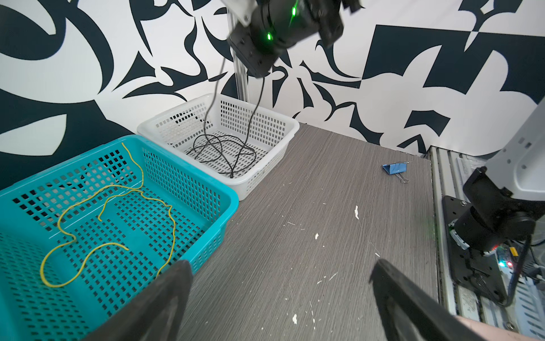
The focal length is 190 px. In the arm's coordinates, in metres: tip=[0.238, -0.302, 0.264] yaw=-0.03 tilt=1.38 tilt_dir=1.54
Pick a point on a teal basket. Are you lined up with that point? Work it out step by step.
Teal basket: at (232, 200)
Going straight down, the gripper lands: below the image
Error right in the image ≈ -0.077 m
Error up in the image ≈ 0.173 m
Image right, in the arm's axes = (cos(yaw), sin(yaw)) = (cos(-0.03), sin(-0.03)) = (1.000, -0.030)
Image up, in the arm's axes = (-sin(yaw), cos(yaw)) = (0.030, 1.000)
Move = error right × image right + error up × image up = -0.077 × (1.000, -0.030) + 0.173 × (0.030, 1.000) = (-0.072, 0.175) m
New position = tip + move = (0.238, -0.302) + (-0.072, 0.175) = (0.166, -0.127) m
Distance to move = √((-0.072)² + 0.175²) = 0.189 m
Lined up (within 0.02 m)? 0.189 ≥ 0.02, so no
